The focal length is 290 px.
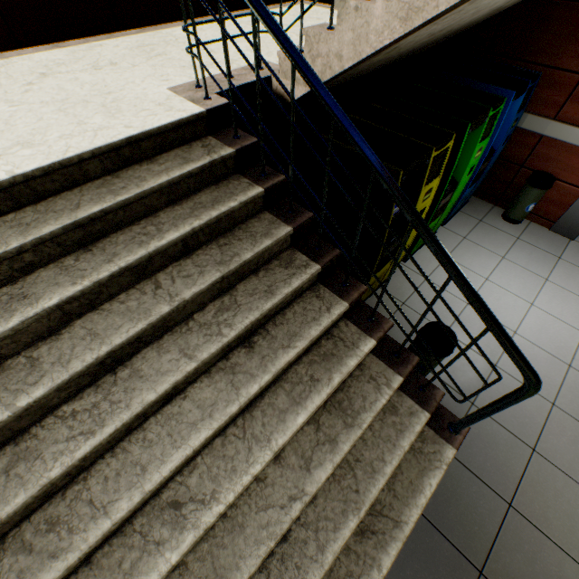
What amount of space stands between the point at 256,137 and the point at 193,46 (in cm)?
86

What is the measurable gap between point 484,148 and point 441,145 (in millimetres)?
1269

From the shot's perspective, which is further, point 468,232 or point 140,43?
point 468,232

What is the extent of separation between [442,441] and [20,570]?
8.18ft

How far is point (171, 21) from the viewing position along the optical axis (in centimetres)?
355

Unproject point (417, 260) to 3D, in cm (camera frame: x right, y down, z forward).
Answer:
(158, -36, 357)

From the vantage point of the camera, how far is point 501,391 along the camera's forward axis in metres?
2.60

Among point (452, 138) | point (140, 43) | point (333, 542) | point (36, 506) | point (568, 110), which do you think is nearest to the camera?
point (36, 506)

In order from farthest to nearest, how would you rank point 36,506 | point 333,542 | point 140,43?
point 140,43 > point 333,542 > point 36,506

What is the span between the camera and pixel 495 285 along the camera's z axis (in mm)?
3338

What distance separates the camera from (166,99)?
2.13 m

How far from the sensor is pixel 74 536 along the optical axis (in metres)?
1.30

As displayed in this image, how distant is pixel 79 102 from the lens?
2.07 meters

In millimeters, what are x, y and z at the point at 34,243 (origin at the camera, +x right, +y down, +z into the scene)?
(-1301, -233, 1479)

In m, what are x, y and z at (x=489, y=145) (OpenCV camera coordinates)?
(2.12, -1.53, 3.06)

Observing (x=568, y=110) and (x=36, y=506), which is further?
(x=568, y=110)

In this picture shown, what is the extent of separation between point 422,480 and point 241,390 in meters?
1.46

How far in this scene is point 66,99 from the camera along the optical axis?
2111 mm

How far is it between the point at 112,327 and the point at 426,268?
327 centimetres

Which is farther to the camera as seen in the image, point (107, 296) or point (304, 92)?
point (304, 92)

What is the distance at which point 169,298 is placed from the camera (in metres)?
1.68

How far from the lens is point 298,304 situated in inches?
82.1

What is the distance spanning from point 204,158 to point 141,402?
1549 millimetres
